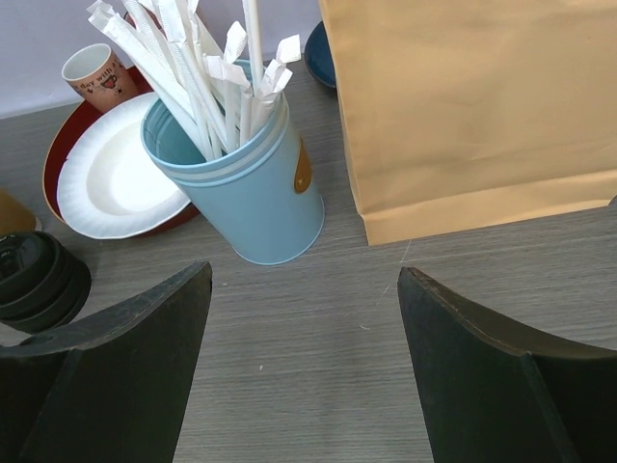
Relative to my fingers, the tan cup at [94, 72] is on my left.
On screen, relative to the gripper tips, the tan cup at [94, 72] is higher.
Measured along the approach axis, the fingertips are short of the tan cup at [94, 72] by 34 centimetres.
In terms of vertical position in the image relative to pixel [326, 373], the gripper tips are further up.
